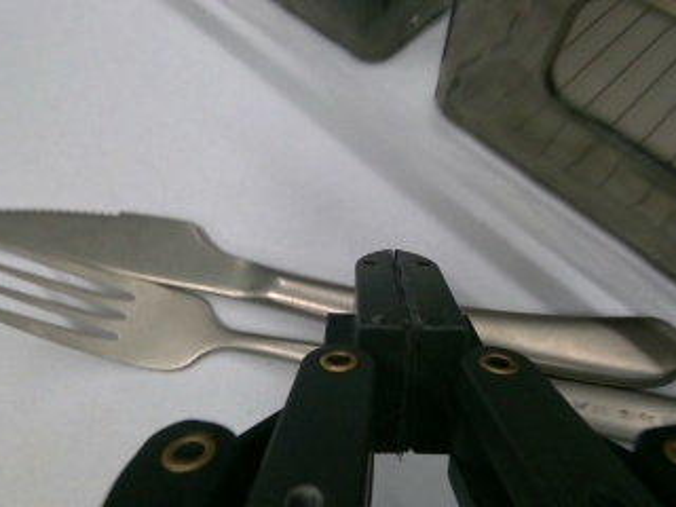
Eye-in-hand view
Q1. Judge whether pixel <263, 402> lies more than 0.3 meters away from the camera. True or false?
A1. False

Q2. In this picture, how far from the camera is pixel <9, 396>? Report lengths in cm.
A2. 12.3 centimeters

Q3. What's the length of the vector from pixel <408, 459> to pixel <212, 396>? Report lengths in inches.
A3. 2.1 inches

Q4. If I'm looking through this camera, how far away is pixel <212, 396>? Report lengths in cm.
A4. 12.0 centimeters

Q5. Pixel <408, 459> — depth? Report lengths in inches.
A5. 4.1 inches

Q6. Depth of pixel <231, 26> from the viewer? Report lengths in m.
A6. 0.179 meters

